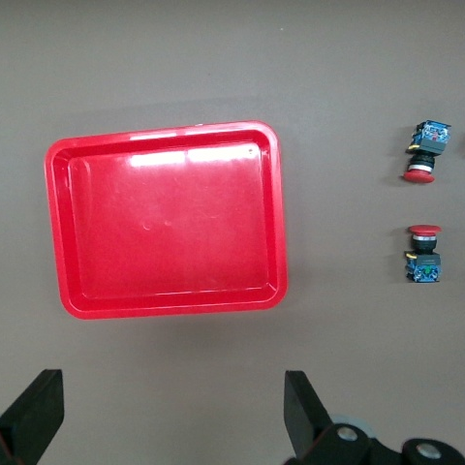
In the camera picture, the jaws need to travel toward the red tray at pixel <169, 215> by going up.
Measured against the claw, the red tray at pixel <169, 215> lies left.
The along-axis distance from the fingertips to the red tray at pixel <169, 215> works out to 0.398 m.
